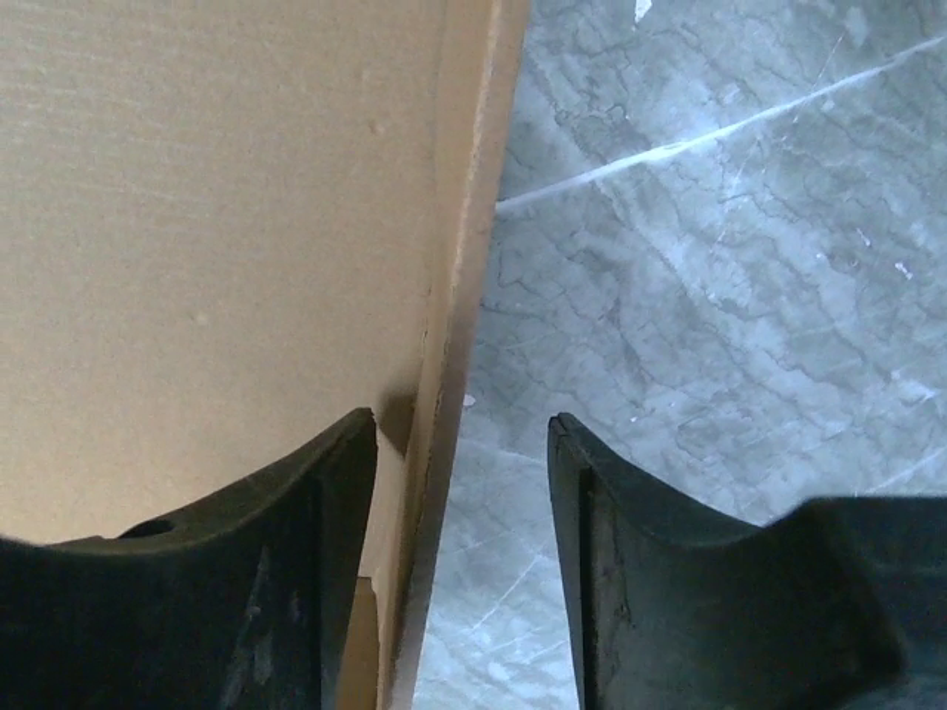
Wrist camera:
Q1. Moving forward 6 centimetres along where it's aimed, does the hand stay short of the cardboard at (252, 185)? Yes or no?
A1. No.

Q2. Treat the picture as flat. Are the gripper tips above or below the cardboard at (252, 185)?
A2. Below.

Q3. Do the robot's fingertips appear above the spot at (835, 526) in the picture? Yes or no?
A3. Yes.

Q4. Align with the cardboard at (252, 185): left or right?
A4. Left.

